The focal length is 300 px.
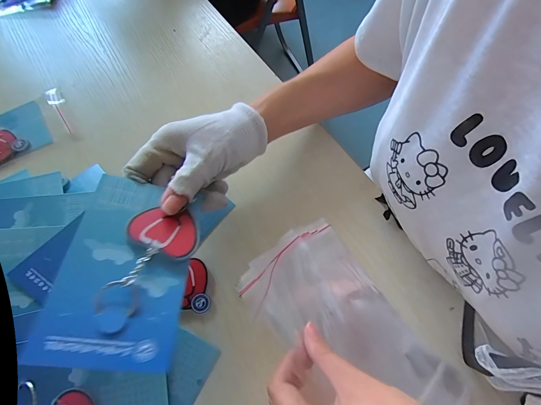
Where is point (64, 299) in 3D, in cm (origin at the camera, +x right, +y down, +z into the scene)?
(-12.9, 6.1, 18.8)

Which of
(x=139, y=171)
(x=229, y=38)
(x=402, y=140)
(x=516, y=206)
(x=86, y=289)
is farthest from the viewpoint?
(x=229, y=38)

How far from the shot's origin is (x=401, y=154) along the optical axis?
0.225 m

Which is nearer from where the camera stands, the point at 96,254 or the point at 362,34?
the point at 96,254

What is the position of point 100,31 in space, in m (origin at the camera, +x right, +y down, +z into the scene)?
(-0.264, -0.265, 0.466)

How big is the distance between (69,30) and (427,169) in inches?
22.24

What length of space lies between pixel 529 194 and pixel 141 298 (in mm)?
237

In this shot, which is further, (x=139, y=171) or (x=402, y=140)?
(x=139, y=171)

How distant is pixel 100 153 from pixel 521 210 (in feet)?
1.335

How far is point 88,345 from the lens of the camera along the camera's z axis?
0.585 feet

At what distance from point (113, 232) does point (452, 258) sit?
0.821 feet

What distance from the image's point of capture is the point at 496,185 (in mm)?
182

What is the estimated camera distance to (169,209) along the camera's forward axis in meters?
0.226

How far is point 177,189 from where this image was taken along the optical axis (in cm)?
23.2

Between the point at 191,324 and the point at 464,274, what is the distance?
0.743ft

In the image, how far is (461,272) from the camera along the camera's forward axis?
0.220 m

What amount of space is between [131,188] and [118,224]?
0.033 m

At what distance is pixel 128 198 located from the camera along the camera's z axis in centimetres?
23.7

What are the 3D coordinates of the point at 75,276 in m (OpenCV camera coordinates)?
(-0.128, 0.049, 0.197)

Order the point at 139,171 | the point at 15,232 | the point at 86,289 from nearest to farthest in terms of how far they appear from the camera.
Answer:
1. the point at 86,289
2. the point at 139,171
3. the point at 15,232

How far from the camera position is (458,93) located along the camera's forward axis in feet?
0.589

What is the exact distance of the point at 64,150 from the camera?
35.9 cm

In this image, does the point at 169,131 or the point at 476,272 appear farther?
the point at 169,131
